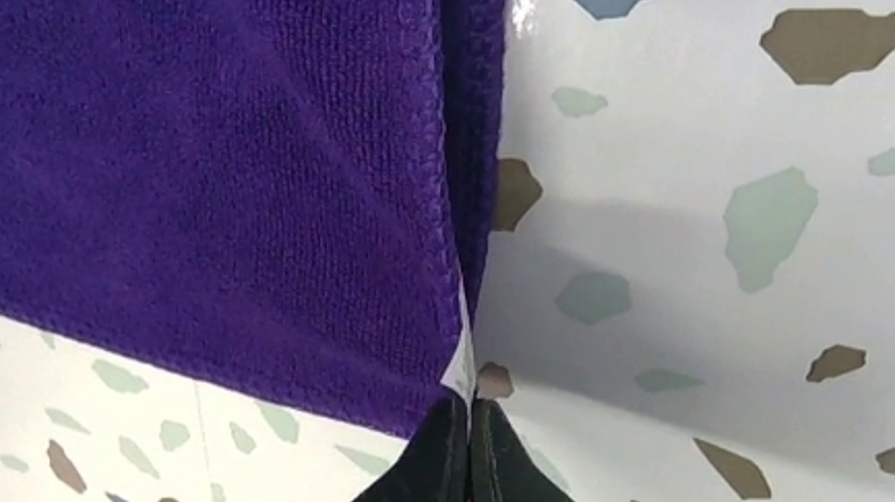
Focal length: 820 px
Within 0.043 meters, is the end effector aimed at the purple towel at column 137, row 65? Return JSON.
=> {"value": false}
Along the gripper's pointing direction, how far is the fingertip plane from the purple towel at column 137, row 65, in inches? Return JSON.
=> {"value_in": 1.9}
